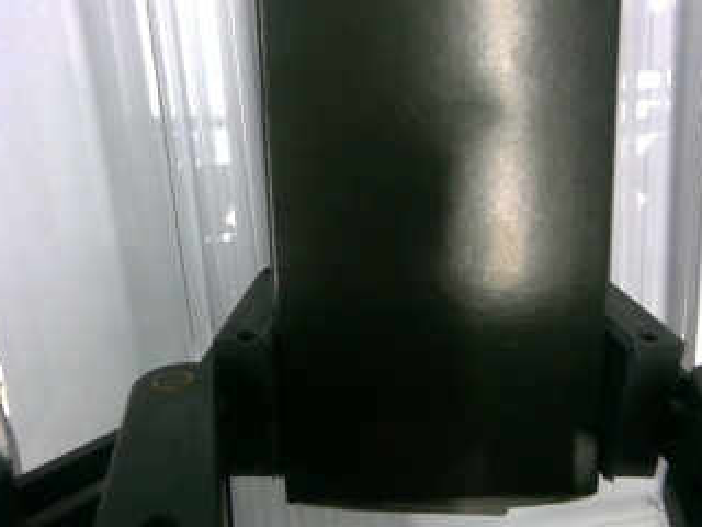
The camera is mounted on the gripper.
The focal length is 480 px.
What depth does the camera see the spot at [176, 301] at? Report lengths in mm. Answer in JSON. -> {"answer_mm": 133}
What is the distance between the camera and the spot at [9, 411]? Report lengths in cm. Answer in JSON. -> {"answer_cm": 13.6}
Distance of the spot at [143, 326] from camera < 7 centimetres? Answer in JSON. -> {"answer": false}
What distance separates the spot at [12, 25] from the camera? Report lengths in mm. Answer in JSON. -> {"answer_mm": 119}
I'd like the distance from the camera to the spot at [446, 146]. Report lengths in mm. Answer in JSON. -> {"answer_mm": 73}
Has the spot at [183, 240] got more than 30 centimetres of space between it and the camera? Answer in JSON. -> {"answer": false}
